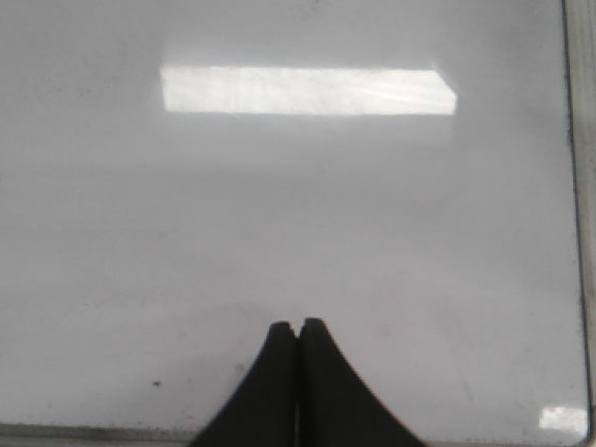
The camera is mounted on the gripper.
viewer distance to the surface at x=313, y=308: 0.147 m
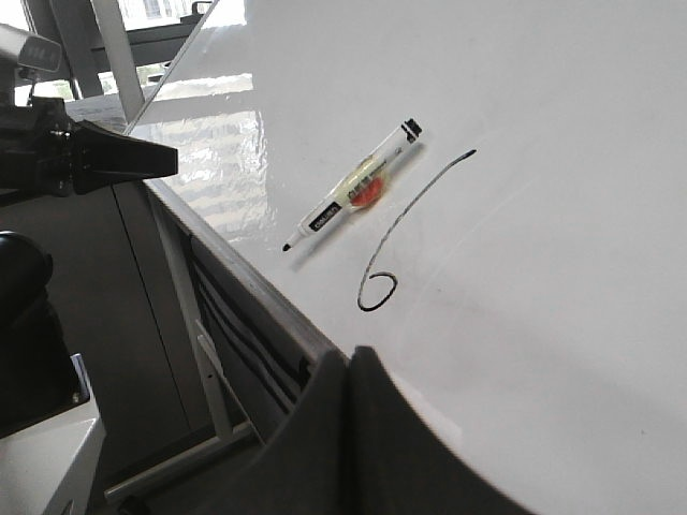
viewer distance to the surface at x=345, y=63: 0.517 m
